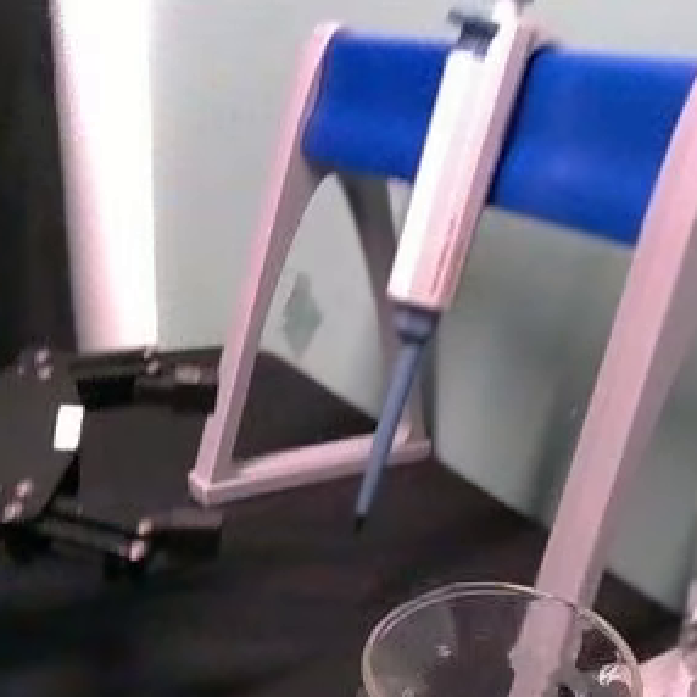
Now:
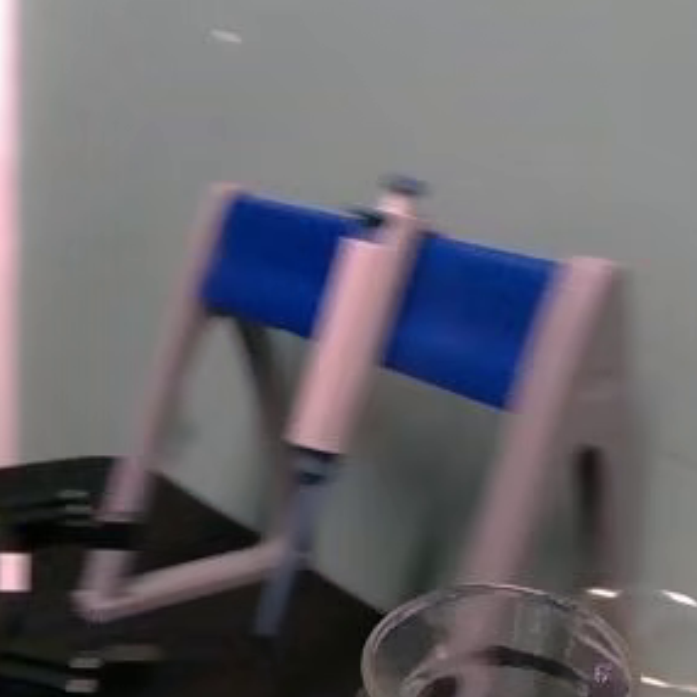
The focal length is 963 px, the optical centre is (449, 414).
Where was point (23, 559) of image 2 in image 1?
[79, 414]
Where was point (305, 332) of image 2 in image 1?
[411, 177]
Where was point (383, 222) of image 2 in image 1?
[490, 33]
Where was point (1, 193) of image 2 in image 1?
[129, 78]
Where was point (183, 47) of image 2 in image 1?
out of view
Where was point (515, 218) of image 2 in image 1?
[655, 37]
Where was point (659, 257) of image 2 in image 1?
out of view
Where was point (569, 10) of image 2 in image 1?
out of view
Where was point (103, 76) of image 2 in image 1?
out of view
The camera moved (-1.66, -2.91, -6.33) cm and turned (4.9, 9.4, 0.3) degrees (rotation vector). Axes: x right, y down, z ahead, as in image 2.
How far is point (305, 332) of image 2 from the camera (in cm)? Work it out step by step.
Match in image 1: (411, 177)
Lens distortion: small
With the camera's turn undone = (411, 177) rotated by (-4.9, -9.4, -0.3) degrees = (251, 260)
Disparity in y = 260 - 332 = -72 px
Pixels from centre = 260 - 414 = -154 px
Depth = (focal length * move down - pixels from centre * move ahead) / disparity = (963 * (-2.91) - (-154) * (-6.33)) / (-72) = (-2802.33 - 974.82) / (-72) = -3777.15 / (-72) = 52.5 cm
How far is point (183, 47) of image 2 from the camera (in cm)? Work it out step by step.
Match in image 1: out of view, so can't triangulate
Estimated depth ≈ 77.0 cm
